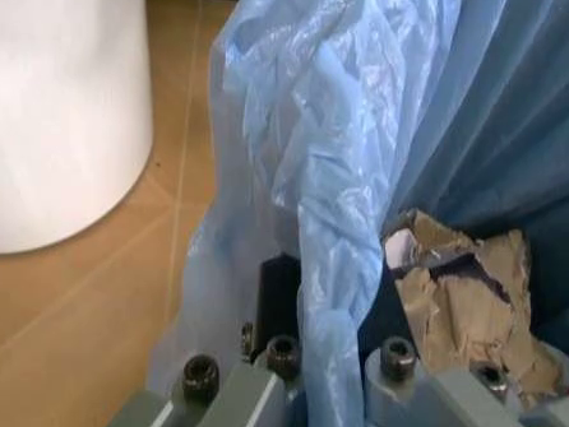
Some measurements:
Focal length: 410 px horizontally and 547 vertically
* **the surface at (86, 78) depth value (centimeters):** 43
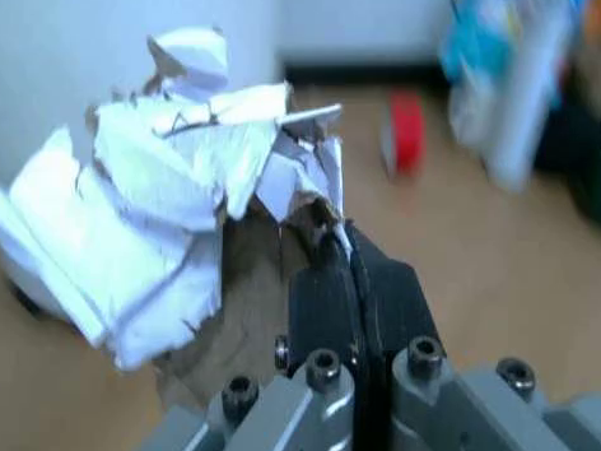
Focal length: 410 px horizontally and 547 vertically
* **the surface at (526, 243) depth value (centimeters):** 64
